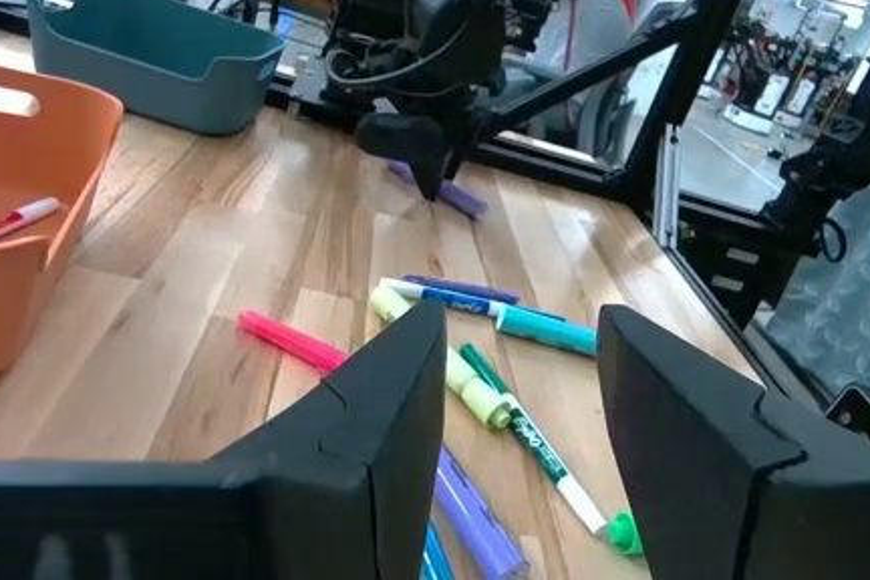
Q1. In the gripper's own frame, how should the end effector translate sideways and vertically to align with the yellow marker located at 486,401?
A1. left 0.5 cm; down 15.7 cm

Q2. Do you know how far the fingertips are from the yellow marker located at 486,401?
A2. 26.0 cm

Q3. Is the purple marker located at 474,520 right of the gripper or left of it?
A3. left

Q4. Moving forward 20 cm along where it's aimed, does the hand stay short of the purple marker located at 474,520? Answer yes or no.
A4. no

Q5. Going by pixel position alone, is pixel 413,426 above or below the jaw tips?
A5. below

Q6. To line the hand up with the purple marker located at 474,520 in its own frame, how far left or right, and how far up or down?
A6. left 1.1 cm; down 16.2 cm

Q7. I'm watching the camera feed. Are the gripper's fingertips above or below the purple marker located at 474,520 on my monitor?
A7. above

